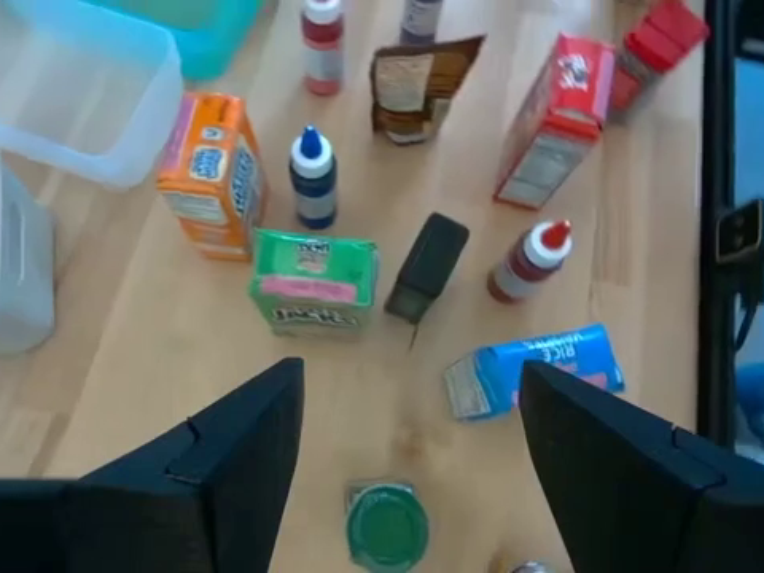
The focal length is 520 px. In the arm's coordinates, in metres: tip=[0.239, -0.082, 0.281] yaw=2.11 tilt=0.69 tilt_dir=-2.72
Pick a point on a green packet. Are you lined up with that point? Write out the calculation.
Green packet: pixel (314, 271)
Where the gripper would land if it went straight down: (341, 447)
Gap right in the picture ≈ -0.023 m
Gap up in the picture ≈ 0.091 m
Picture right, in the arm's axes = (cos(yaw), sin(yaw)) = (cos(2.11), sin(2.11)) = (-0.513, 0.858)
Picture up, in the arm's axes = (-sin(yaw), cos(yaw)) = (-0.858, -0.513)
Move = gap right × picture right + gap up × picture up = -0.023 × (-0.513, 0.858) + 0.091 × (-0.858, -0.513) = (-0.066, -0.066) m
Target = tip + move = (0.239, -0.082) + (-0.066, -0.066) = (0.173, -0.148) m
Distance to move = √((-0.066)² + (-0.066)²) = 0.093 m
Lined up (within 0.02 m)? 0.093 ≥ 0.02, so no
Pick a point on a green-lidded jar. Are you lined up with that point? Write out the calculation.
Green-lidded jar: pixel (387, 519)
Where the gripper would land if it went straight down: (341, 447)
Gap right in the picture ≈ 0.020 m
Gap up in the picture ≈ -0.041 m
Picture right, in the arm's axes = (cos(yaw), sin(yaw)) = (cos(2.11), sin(2.11)) = (-0.513, 0.858)
Picture up, in the arm's axes = (-sin(yaw), cos(yaw)) = (-0.858, -0.513)
Move = gap right × picture right + gap up × picture up = 0.020 × (-0.513, 0.858) + (-0.041) × (-0.858, -0.513) = (0.025, 0.038) m
Target = tip + move = (0.239, -0.082) + (0.025, 0.038) = (0.264, -0.044) m
Distance to move = √(0.025² + 0.038²) = 0.045 m
Lined up (within 0.02 m)? 0.045 ≥ 0.02, so no
